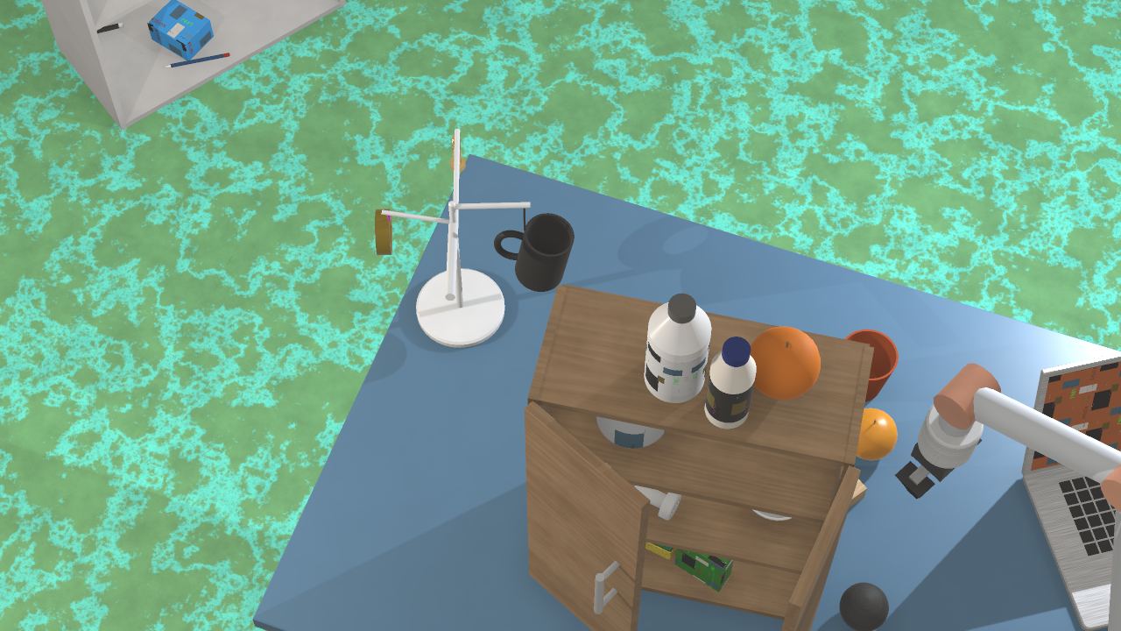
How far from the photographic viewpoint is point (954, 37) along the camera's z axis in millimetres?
3920

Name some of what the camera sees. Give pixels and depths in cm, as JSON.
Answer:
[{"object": "ball", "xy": [863, 606], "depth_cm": 254.0}, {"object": "bottle", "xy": [677, 350], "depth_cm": 210.8}]

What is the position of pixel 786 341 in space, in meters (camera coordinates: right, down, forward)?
(0.249, 0.028, 2.160)

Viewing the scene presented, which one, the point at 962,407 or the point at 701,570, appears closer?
the point at 962,407

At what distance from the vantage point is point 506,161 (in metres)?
3.767

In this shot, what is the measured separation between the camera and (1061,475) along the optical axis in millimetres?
2689

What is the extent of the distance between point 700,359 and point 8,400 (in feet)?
5.856

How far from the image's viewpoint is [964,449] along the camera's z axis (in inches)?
92.10

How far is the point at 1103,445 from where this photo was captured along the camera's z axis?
216.7 centimetres

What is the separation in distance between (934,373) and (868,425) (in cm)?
17.3

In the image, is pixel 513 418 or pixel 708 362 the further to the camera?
pixel 513 418

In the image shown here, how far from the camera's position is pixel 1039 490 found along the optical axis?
8.786 feet

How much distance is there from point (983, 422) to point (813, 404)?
0.211 m

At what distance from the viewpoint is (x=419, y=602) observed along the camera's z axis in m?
2.607

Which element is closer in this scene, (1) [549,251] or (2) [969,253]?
(1) [549,251]

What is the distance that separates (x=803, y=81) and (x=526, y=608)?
5.282ft

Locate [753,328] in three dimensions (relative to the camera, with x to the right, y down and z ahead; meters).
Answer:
(0.222, 0.015, 2.256)

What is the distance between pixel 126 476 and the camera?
3432 mm
